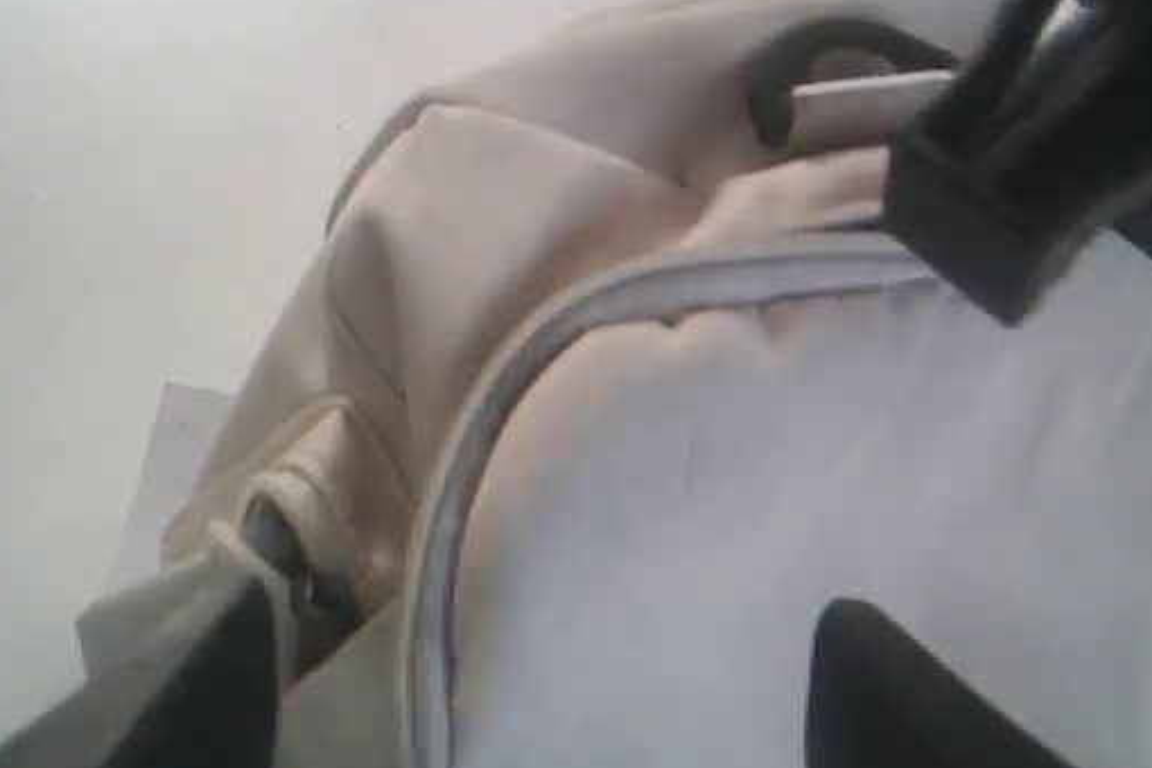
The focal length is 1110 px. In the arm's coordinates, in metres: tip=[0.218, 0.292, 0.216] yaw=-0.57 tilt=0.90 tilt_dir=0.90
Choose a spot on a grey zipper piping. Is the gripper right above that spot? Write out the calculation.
Grey zipper piping: at (437, 536)
Spot straight below the gripper: (494, 759)
Gap right in the image ≈ -0.012 m
Gap up in the image ≈ 0.026 m
Image right, in the arm's axes = (cos(yaw), sin(yaw)) = (cos(-0.57), sin(-0.57)) = (0.842, -0.540)
Image up, in the arm's axes = (-sin(yaw), cos(yaw)) = (0.540, 0.842)
Move = gap right · image right + gap up · image up = -0.012 · (0.842, -0.540) + 0.026 · (0.540, 0.842) = (0.004, 0.028) m
New position = tip + move = (0.218, 0.292) + (0.004, 0.028) = (0.222, 0.320) m
Length of the move = √(0.004² + 0.028²) = 0.028 m
Lined up (within 0.02 m)? 0.028 ≥ 0.02, so no
